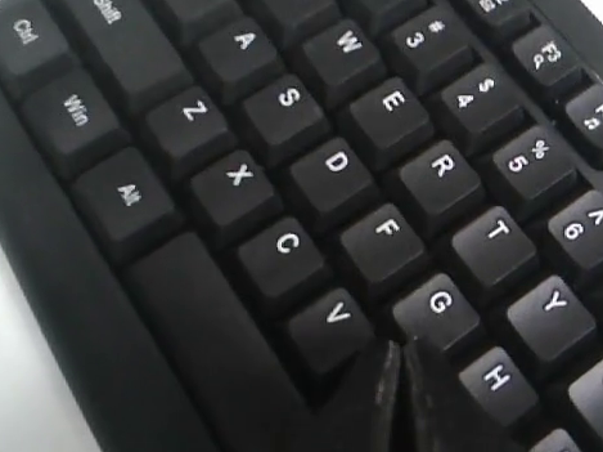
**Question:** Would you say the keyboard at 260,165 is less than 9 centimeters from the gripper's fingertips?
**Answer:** Yes.

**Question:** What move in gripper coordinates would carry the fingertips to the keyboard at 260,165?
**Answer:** Left by 3.0 centimeters, up by 4.1 centimeters, forward by 3.6 centimeters.

